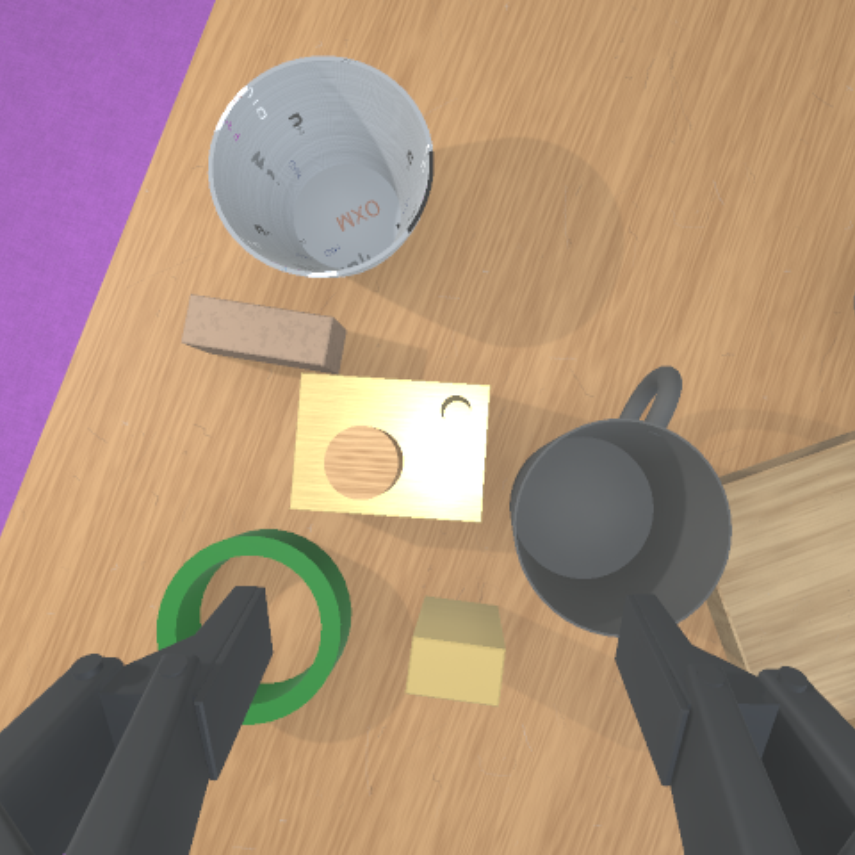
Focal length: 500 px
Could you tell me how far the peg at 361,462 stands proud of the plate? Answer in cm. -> 1.9 centimetres
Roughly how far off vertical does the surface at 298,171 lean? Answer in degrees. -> 25°
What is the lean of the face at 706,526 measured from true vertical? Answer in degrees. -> 3°
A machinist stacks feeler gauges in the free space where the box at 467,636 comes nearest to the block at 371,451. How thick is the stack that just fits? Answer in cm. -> 4.8 centimetres
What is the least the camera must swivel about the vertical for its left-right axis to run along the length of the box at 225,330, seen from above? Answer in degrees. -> 10°
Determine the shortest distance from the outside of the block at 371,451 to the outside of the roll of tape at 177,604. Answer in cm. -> 2.1 centimetres
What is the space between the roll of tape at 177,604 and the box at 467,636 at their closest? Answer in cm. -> 3.9 centimetres
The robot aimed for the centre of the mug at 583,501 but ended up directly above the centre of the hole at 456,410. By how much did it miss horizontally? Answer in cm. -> 8.6 centimetres
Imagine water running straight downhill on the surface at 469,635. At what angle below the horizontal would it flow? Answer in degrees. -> 90°
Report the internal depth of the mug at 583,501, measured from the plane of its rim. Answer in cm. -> 7.3 centimetres
